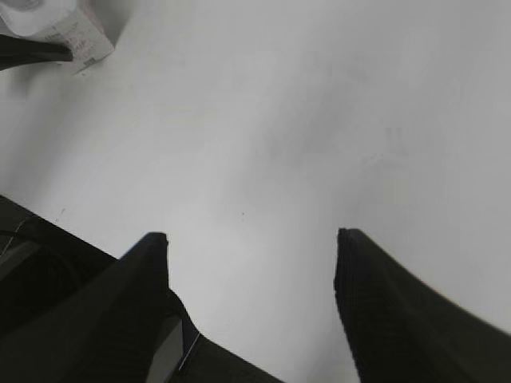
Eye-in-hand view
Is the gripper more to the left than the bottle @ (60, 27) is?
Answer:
No.
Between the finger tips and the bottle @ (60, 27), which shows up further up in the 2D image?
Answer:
The bottle @ (60, 27).
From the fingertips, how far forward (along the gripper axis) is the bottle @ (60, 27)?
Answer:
Roughly 0.241 meters.
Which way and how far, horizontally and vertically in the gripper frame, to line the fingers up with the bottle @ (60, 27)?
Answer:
Left 0.149 meters, then up 0.051 meters.
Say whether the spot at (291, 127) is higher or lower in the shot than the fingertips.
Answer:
Higher.
